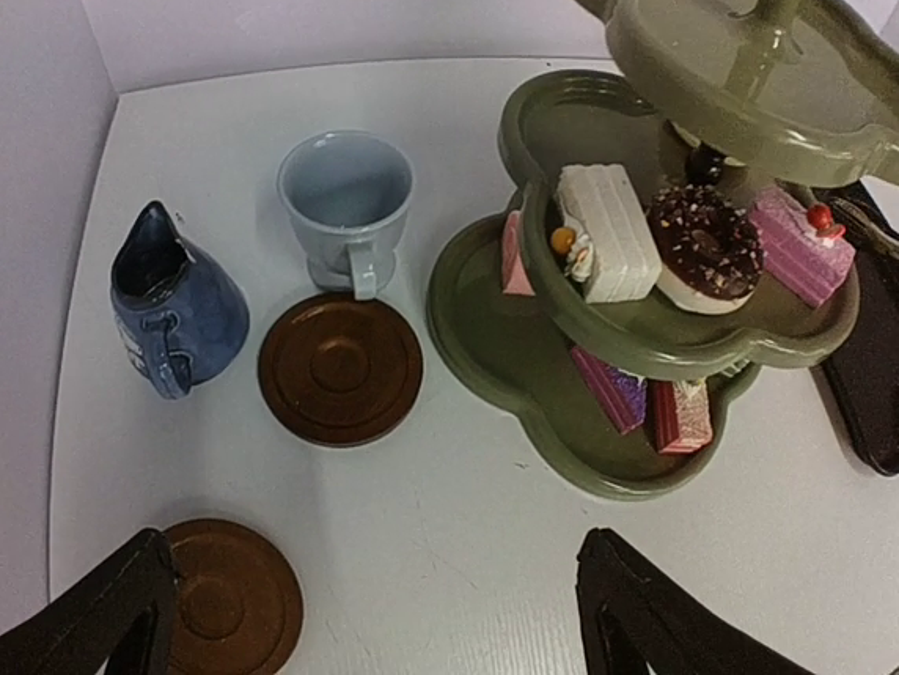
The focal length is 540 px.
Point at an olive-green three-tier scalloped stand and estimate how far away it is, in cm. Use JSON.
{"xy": [747, 54], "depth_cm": 17.0}
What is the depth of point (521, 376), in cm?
35.0
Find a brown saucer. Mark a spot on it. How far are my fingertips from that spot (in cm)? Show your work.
Where the fingertips would meet: at (380, 563), depth ≈ 9.3 cm
Brown saucer: at (341, 364), depth ≈ 35.4 cm
Forward = object depth - fingertip depth = 35.4 - 9.3 = 26.1 cm
Right of the fingertips ≈ -2.6 cm
Down from the fingertips ≈ -0.2 cm
Total distance = sqrt(forward^2 + right^2 + down^2) = sqrt(26.1^2 + (-2.6)^2 + (-0.2)^2) = 26.2 cm
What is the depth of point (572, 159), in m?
0.292
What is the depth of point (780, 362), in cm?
21.2
